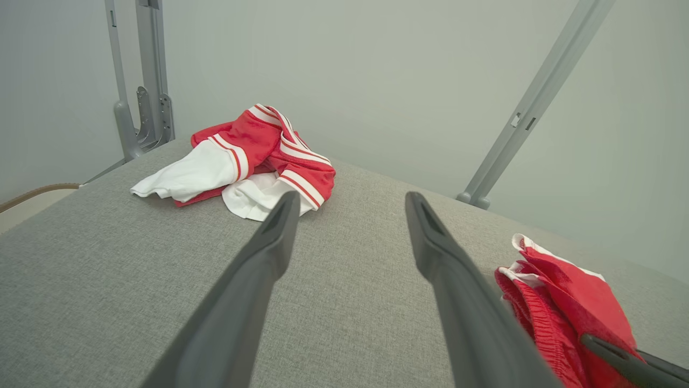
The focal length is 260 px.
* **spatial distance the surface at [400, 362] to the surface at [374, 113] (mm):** 574
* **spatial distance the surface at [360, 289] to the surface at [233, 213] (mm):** 155
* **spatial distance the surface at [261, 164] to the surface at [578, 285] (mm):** 364
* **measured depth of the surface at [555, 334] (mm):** 208
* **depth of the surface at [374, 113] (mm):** 676
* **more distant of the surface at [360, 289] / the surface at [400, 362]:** surface at [360, 289]
